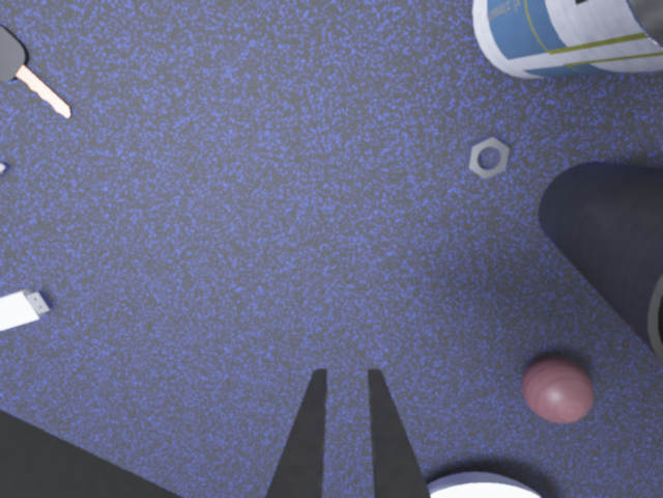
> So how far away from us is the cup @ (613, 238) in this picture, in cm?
Close to 15.6 centimetres.
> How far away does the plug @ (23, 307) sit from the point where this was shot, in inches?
Maybe 10.3 inches.
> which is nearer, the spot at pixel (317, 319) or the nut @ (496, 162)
the nut @ (496, 162)
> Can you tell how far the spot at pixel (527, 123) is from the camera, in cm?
21.6 centimetres or so.
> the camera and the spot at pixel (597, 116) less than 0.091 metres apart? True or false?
False.
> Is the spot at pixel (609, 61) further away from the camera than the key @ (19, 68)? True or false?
False.
